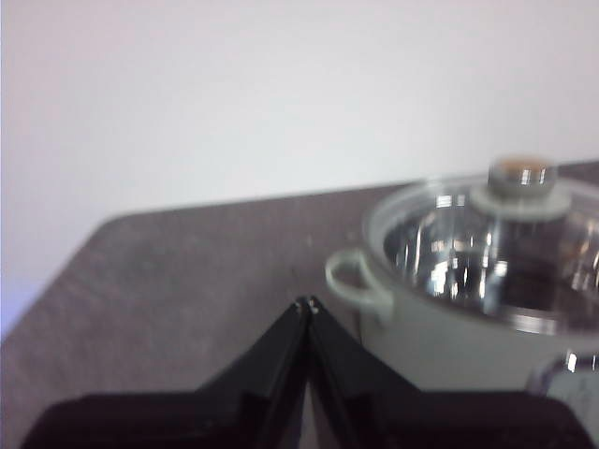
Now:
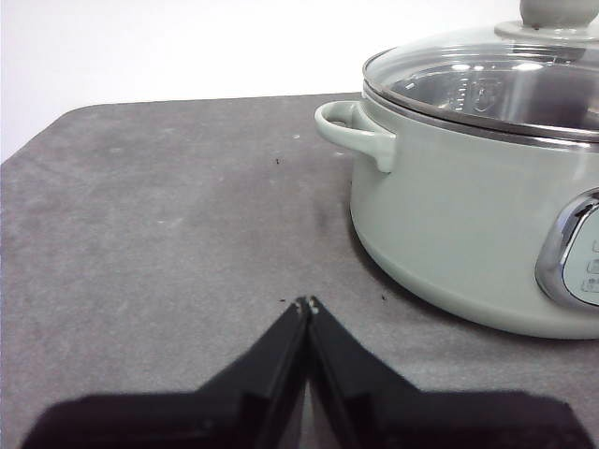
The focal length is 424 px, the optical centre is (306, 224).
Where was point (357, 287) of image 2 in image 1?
hidden
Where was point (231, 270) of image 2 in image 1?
hidden
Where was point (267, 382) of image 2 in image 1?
on the gripper
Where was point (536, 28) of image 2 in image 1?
[503, 197]
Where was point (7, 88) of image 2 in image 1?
[49, 202]
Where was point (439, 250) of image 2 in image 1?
hidden
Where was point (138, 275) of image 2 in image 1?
hidden
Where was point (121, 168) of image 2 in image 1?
[154, 286]
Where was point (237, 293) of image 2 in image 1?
hidden
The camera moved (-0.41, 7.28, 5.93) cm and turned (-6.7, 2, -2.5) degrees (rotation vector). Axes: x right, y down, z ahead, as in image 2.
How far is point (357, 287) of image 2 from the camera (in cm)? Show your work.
Match in image 1: hidden, so can't triangulate
Depth ≈ 32.0 cm
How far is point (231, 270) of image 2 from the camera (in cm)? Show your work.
Match in image 1: hidden, so can't triangulate
Depth ≈ 34.0 cm
